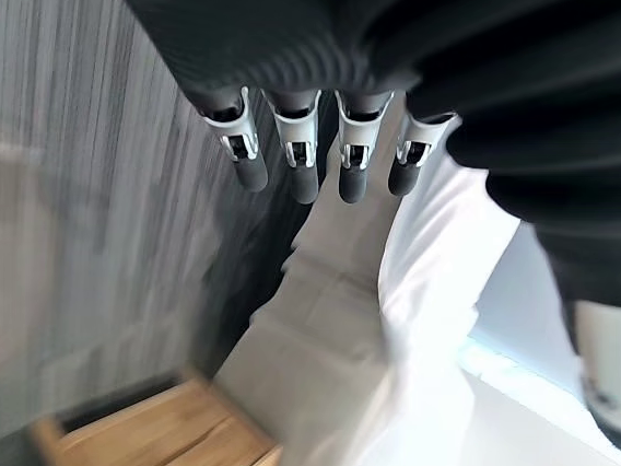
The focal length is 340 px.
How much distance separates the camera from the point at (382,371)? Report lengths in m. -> about 0.716 m
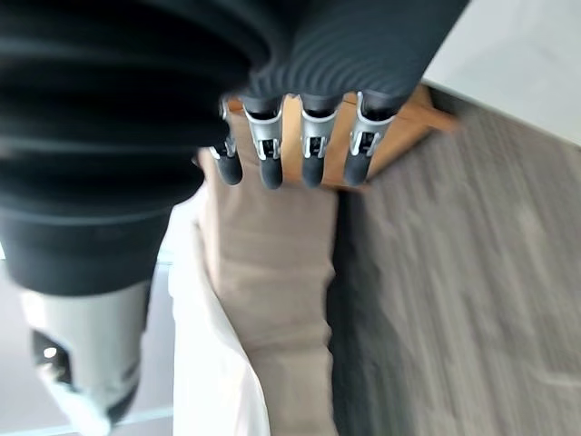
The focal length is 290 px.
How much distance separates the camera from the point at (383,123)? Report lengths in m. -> about 0.126 m
